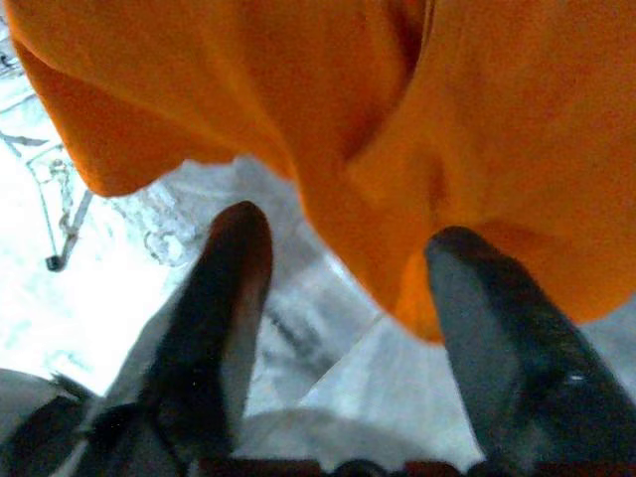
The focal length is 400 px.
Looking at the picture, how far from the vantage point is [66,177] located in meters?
1.021

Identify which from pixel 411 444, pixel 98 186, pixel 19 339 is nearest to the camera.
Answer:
pixel 98 186

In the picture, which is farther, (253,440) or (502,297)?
(253,440)

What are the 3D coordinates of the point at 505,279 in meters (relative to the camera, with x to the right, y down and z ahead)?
(0.034, 0.008, 0.072)

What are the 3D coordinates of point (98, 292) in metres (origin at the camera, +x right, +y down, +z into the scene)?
(-0.469, 0.126, 0.858)

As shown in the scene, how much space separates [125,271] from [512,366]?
929mm

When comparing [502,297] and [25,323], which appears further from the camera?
[25,323]

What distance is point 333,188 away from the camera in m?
0.111

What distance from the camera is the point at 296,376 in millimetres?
741

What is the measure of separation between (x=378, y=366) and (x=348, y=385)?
0.064 metres

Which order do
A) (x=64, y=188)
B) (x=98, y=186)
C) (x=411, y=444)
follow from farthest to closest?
(x=64, y=188)
(x=411, y=444)
(x=98, y=186)

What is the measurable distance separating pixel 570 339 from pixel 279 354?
2.429ft

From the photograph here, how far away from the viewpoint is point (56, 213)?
970 millimetres

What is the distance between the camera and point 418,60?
0.282 ft

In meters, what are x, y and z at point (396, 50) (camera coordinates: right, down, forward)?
(0.017, -0.039, 0.086)

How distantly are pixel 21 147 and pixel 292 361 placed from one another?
958mm

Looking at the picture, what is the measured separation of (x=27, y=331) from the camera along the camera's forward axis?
2.736 feet

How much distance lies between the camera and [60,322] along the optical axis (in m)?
0.836

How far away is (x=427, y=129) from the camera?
0.306 ft

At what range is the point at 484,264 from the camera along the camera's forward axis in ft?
0.260

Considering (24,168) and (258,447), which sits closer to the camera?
(258,447)

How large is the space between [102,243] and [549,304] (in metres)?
0.997

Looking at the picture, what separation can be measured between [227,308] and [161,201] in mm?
961
